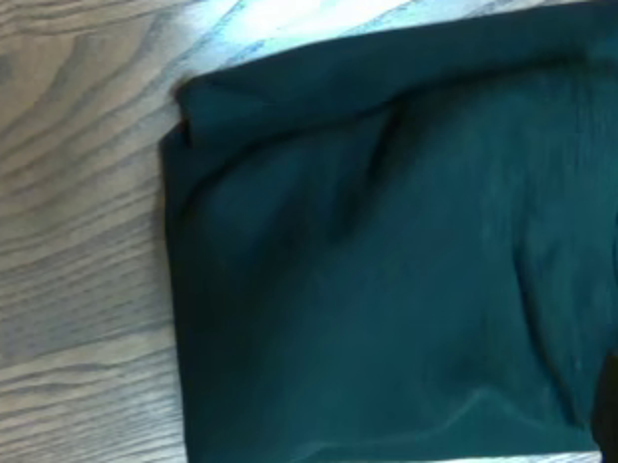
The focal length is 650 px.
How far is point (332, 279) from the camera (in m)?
0.217
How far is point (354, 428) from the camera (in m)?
0.231
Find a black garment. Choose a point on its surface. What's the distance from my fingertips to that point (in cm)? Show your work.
Where the fingertips would meet: pixel (283, 371), depth ≈ 9.5 cm
Black garment: pixel (493, 197), depth ≈ 22.3 cm
Forward = object depth - fingertip depth = 22.3 - 9.5 = 12.8 cm
Right of the fingertips ≈ 7.1 cm
Down from the fingertips ≈ -1.5 cm
Straight-line distance = √(forward² + right² + down²) = √(12.8² + 7.1² + (-1.5)²) = 14.7 cm
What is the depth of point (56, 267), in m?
0.258
